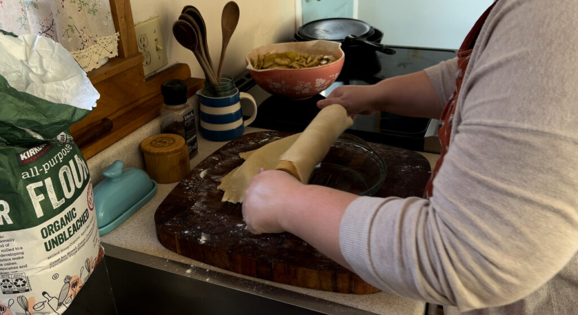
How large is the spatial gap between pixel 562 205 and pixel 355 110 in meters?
0.67

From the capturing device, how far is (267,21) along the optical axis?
5.50 ft

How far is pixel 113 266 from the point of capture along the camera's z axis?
2.80 ft

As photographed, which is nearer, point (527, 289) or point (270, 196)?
point (527, 289)

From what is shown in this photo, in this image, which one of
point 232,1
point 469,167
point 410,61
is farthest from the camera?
point 410,61

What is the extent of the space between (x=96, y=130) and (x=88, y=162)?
2.5 inches

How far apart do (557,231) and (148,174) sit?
795mm

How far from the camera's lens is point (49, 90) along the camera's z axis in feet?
1.95

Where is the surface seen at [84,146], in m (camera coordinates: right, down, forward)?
(-0.38, -0.02, 0.90)

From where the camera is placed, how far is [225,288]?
774 mm

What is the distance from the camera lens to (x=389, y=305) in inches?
28.6

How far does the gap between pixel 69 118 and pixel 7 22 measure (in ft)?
0.90

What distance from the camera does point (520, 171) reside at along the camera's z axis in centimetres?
45

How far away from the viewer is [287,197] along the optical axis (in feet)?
2.17

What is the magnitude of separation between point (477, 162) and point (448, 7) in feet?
10.0

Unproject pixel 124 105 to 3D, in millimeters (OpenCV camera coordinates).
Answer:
(-349, -111, 1027)

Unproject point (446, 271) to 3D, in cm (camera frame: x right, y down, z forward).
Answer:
(17, 12, 52)

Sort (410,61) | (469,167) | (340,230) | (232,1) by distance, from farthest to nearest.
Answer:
(410,61) > (232,1) > (340,230) > (469,167)

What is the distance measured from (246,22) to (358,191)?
2.64 ft

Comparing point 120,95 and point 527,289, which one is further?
point 120,95

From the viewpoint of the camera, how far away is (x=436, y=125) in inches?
46.8

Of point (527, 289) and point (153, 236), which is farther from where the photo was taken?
point (153, 236)

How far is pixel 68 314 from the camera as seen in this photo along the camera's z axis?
2.63ft
